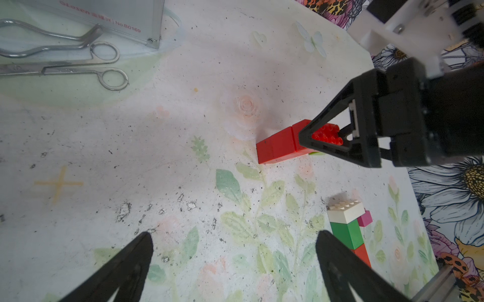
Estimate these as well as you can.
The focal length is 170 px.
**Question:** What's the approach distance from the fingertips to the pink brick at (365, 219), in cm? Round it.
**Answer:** 16 centimeters

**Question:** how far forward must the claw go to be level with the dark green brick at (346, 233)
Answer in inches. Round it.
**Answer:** 5 inches

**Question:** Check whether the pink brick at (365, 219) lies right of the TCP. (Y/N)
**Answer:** Y

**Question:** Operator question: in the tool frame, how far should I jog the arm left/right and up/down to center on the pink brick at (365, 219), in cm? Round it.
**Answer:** Right: 24 centimeters, down: 17 centimeters

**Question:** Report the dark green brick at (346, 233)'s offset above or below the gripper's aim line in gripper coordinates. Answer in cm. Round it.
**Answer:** Down: 17 centimeters

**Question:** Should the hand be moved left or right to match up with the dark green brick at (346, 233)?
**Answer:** Right

